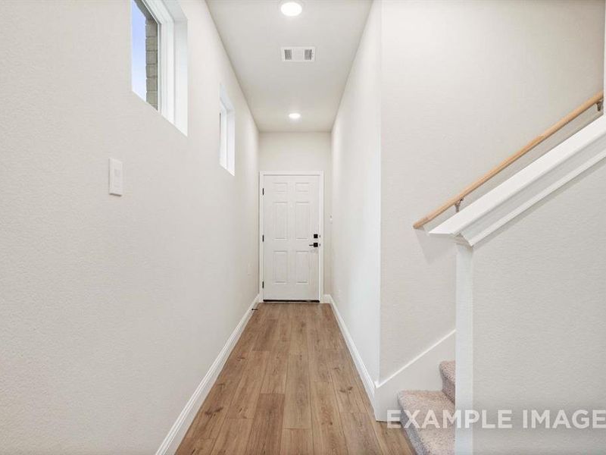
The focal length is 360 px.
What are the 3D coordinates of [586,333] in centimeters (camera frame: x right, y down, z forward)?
(84, 32, 109)

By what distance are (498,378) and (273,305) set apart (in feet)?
14.1

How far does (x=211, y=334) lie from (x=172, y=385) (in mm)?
775

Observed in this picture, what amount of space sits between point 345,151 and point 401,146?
66.7 inches

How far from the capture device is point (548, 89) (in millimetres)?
2123

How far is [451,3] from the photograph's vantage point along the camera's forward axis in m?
2.11

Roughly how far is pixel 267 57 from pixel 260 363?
8.70ft

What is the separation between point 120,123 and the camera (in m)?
1.22

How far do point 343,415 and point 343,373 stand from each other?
63 cm

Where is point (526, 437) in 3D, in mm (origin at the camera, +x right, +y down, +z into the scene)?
(672, 635, 1098)

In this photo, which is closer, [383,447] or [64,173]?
[64,173]

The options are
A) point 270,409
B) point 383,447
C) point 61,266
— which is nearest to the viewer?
point 61,266

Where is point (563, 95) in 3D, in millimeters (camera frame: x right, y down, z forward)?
(1511, -765, 2123)

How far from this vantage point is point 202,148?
2304mm

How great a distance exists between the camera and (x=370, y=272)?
7.99 feet

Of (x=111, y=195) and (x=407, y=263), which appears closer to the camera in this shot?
(x=111, y=195)

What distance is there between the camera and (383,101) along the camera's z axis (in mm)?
2120

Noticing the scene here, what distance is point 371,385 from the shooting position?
229cm

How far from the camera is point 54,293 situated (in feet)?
2.95

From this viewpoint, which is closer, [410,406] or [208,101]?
[410,406]

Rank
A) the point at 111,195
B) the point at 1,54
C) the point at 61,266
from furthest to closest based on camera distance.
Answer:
the point at 111,195, the point at 61,266, the point at 1,54

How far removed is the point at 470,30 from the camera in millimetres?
2122

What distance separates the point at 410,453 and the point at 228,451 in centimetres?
92
